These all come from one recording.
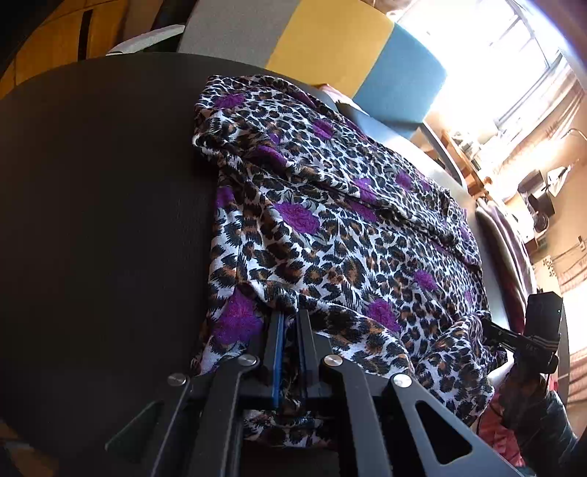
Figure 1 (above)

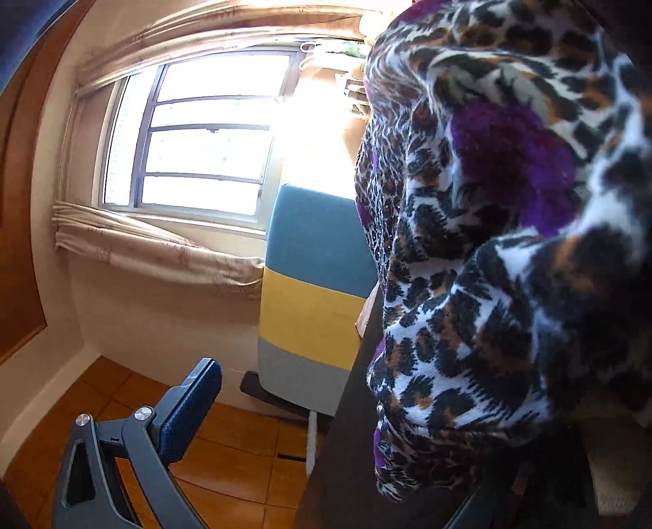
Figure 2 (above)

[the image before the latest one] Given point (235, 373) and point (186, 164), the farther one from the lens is point (186, 164).
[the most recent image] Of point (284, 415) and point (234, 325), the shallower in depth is point (234, 325).
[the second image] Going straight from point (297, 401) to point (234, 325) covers 22.9 in.
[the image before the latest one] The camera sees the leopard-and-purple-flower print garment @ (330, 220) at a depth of 7.3 in.
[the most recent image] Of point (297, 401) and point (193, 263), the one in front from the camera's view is point (193, 263).
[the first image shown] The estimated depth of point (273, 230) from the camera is 6.0 in.
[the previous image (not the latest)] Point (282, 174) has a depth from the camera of 7.0 in.
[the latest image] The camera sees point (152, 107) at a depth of 39.5 in.
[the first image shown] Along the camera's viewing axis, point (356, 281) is 6.7 in out.
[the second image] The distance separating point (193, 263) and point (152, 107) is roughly 44.0 in.
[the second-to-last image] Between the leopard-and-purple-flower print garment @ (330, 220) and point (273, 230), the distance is 2.3 in.
